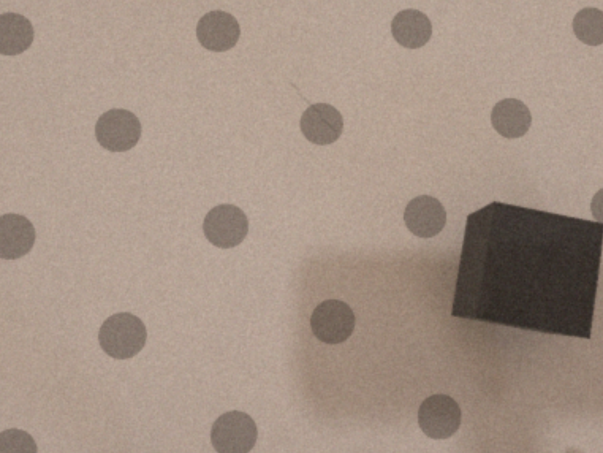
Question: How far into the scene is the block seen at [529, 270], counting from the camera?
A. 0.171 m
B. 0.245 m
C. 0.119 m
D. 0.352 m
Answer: C.

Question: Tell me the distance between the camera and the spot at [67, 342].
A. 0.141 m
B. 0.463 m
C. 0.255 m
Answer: A.

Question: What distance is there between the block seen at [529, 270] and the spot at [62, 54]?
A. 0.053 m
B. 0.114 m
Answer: B.

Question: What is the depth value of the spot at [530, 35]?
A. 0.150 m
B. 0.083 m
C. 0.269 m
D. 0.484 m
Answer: A.

